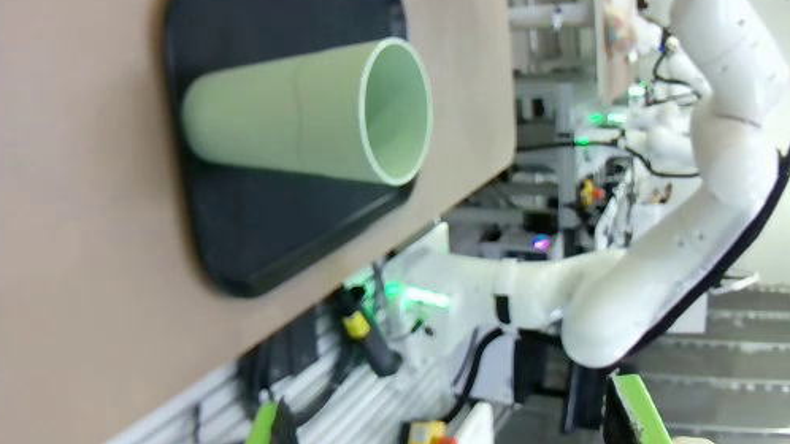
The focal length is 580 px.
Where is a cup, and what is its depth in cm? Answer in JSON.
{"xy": [341, 111], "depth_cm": 30.8}
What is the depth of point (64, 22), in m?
0.296
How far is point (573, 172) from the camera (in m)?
2.169
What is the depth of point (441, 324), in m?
0.951
